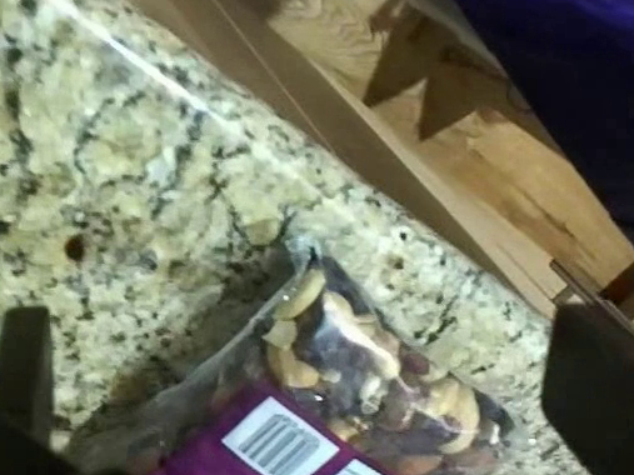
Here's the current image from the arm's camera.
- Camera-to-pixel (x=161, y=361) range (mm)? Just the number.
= 356
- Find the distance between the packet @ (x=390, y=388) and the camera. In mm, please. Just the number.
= 347
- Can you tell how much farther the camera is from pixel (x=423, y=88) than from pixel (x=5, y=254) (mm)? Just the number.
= 1109
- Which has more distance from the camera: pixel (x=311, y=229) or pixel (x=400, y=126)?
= pixel (x=400, y=126)
